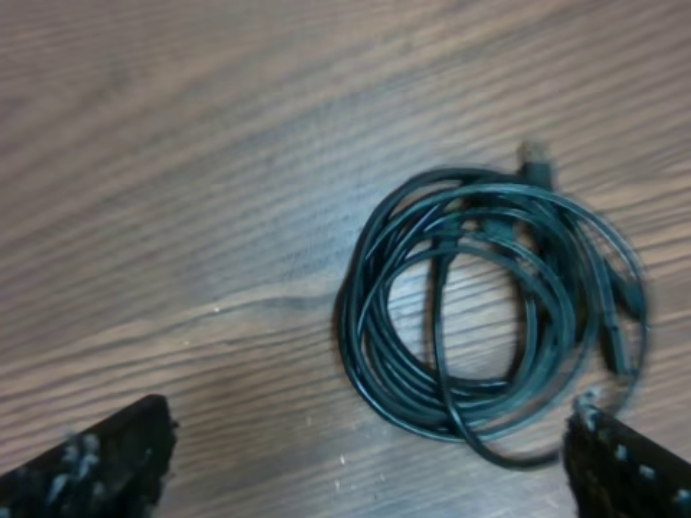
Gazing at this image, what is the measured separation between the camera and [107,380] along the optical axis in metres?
0.211

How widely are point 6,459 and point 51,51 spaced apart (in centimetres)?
18.8

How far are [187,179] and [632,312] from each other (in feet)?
0.731

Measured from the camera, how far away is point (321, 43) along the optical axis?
237 mm

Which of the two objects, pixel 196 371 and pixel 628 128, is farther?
pixel 628 128

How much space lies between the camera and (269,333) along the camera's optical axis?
0.707 feet

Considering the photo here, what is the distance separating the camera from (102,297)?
0.217 metres

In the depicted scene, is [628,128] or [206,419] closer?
[206,419]

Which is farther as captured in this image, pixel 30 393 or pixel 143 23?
pixel 143 23

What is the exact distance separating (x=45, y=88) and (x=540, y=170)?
0.800 ft

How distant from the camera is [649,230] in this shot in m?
0.225

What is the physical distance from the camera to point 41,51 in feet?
0.769

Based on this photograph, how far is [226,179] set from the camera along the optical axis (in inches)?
8.90

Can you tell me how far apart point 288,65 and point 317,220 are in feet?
0.266

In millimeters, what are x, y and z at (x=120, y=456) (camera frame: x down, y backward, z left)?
(33, -79, 37)

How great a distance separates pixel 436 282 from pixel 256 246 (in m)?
0.085

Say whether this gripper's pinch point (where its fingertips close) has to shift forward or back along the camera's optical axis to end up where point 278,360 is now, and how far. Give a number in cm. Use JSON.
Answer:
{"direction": "forward", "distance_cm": 11.9}

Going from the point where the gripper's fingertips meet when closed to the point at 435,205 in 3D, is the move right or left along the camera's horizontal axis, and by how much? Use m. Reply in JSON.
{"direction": "right", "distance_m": 0.036}

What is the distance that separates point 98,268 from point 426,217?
0.495 feet

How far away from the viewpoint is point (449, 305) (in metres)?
0.218

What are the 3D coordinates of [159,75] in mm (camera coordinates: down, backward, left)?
(-90, -234, 91)

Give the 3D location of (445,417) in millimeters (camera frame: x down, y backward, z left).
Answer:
(70, -202, -44)

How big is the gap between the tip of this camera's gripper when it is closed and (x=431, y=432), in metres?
0.119

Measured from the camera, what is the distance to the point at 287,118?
9.10 inches

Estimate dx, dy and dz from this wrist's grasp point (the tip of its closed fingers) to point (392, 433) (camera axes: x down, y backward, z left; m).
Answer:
(0.045, -0.114, -0.016)
